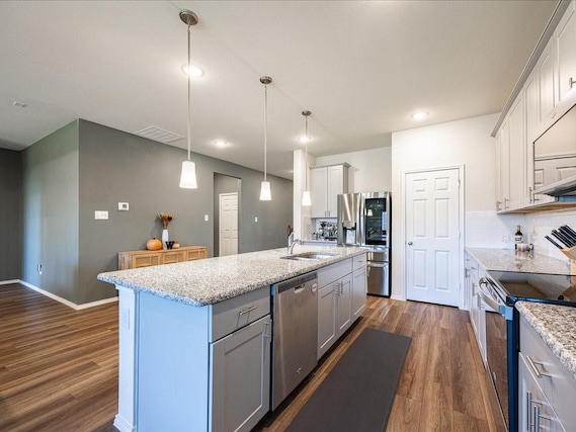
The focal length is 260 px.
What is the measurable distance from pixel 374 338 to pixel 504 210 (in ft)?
6.48

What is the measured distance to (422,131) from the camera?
384 cm

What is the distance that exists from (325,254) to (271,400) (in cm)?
146

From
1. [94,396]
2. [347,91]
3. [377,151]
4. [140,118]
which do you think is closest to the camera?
[94,396]

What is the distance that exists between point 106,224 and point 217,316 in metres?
3.63

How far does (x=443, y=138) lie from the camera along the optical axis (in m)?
3.68

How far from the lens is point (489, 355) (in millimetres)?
1690

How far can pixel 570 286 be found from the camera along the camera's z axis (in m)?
1.35

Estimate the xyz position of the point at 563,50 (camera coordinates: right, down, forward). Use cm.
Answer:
(159, -96, 146)

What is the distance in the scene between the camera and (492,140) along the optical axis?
3.37 m

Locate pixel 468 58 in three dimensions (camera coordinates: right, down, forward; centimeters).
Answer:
(157, -137, 221)

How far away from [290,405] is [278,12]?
2659 millimetres

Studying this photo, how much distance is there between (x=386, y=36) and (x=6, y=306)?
18.8ft

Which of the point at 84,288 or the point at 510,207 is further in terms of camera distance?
the point at 84,288

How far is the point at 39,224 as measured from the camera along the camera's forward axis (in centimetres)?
446

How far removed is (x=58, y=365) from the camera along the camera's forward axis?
2.20 m

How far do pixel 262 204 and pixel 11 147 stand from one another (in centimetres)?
509

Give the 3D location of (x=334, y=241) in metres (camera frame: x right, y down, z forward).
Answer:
(0.88, 0.48, 4.81)

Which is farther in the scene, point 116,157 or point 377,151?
point 377,151

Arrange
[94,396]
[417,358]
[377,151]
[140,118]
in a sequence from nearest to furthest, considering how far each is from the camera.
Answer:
[94,396] < [417,358] < [140,118] < [377,151]

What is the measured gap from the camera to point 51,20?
6.07ft

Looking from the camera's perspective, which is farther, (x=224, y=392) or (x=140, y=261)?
(x=140, y=261)

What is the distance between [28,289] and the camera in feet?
15.0
